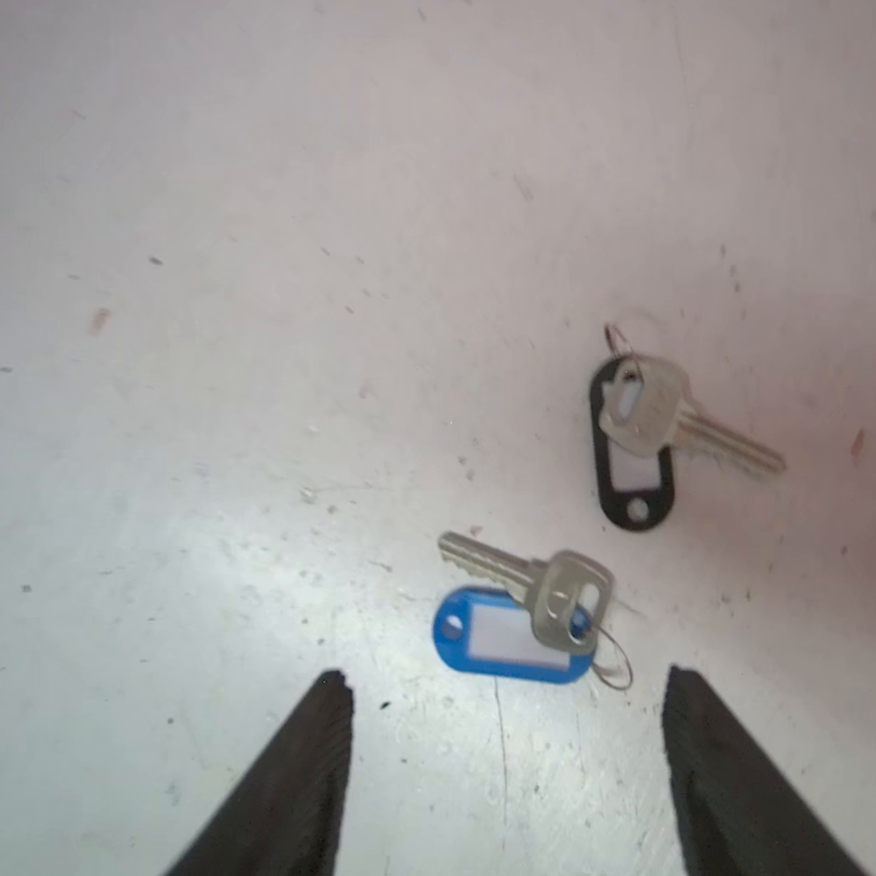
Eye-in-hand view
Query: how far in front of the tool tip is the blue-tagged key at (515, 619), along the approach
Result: The blue-tagged key at (515, 619): 6.6 cm.
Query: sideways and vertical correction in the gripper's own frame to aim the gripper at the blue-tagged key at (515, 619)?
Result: It's 0.6 cm to the right and 5.7 cm down.
